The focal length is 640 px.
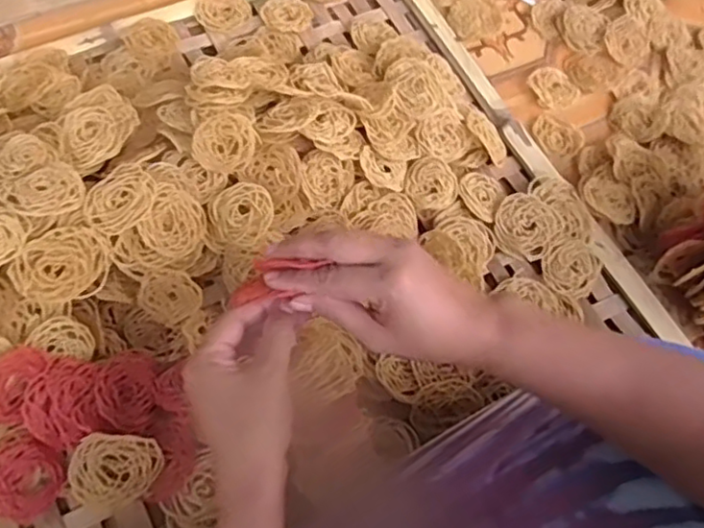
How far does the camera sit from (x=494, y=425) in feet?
1.562

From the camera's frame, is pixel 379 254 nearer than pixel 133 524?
Yes

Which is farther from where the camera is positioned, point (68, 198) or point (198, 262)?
point (198, 262)

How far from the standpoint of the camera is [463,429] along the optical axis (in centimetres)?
48.1

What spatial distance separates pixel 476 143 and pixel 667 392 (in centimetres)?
32.4

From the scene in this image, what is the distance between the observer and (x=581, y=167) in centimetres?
67.8

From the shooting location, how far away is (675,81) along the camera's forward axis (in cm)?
72.8

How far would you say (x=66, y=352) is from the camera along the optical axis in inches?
19.77

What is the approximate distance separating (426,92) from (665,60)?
30.9 cm

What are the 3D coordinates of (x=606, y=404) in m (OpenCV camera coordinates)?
(0.152, 0.083, 0.401)

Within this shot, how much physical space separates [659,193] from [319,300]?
0.411 metres

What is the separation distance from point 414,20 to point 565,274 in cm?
34.1

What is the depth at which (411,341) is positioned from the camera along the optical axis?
40.5 cm

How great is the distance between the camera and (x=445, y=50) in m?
0.715

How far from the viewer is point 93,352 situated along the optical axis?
52.1 cm

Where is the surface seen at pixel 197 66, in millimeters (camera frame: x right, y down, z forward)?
(-147, -189, 595)

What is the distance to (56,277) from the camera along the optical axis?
0.493 m

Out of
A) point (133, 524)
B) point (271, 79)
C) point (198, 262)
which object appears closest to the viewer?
point (133, 524)

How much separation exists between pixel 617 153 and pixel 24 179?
0.563 meters

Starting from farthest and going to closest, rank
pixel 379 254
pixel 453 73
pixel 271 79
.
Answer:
1. pixel 453 73
2. pixel 271 79
3. pixel 379 254

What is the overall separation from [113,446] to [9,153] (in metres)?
0.262

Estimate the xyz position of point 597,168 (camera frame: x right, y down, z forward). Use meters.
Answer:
(0.252, -0.100, 0.668)

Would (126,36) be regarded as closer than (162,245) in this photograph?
No
